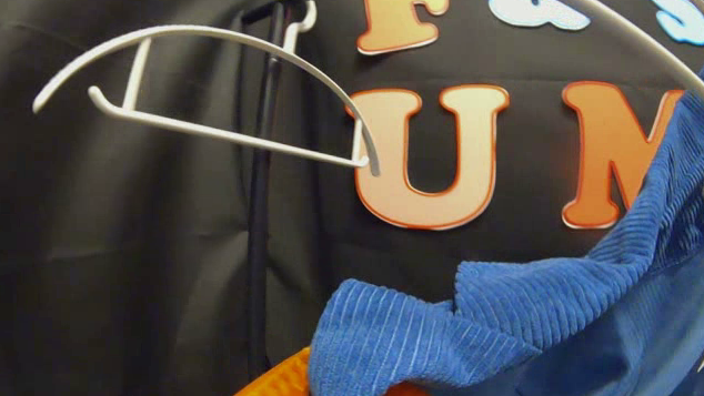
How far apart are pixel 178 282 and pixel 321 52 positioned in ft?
2.128

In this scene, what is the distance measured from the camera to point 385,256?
69.9 cm

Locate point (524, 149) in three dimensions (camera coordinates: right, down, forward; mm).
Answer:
(315, -95, 586)

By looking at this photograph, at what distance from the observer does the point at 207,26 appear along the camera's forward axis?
0.731 meters

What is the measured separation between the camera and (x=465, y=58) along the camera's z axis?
62.3 centimetres

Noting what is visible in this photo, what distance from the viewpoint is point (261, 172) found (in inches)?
12.22

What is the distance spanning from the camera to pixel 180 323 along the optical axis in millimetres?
629

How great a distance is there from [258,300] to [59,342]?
38.9 centimetres

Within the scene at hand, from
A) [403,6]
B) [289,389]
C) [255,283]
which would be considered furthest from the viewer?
[403,6]

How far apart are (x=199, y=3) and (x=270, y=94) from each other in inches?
25.58

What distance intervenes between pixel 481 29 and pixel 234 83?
62.2cm

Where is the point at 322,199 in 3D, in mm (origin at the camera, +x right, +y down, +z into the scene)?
(-63, 3, 761)

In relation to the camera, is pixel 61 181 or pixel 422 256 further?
pixel 422 256

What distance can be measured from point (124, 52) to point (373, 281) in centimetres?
70.3

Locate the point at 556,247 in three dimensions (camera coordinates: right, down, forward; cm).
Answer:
(37.1, 10.8, 56.3)

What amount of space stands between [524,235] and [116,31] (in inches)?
33.75

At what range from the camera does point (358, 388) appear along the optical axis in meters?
0.095

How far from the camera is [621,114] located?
1.640 ft

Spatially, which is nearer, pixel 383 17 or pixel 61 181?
pixel 61 181

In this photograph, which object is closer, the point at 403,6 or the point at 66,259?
the point at 66,259

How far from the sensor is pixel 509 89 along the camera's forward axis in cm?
59.2

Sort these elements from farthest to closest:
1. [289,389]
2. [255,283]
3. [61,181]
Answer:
[61,181]
[255,283]
[289,389]

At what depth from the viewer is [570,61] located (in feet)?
1.769
